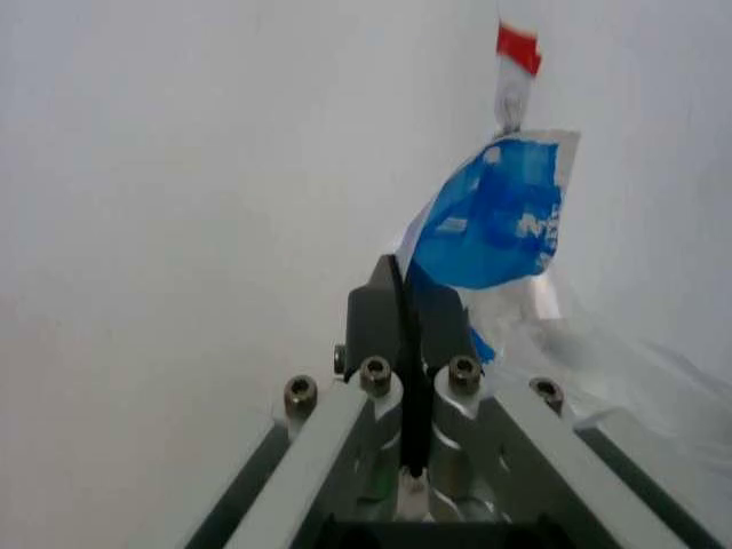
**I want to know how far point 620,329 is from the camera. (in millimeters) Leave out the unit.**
505

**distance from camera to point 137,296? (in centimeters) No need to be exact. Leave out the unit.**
36

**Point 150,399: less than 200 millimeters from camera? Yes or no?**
No.

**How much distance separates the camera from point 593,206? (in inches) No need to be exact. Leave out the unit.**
19

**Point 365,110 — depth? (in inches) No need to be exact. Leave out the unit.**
15

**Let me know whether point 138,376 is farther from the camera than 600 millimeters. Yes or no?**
No.

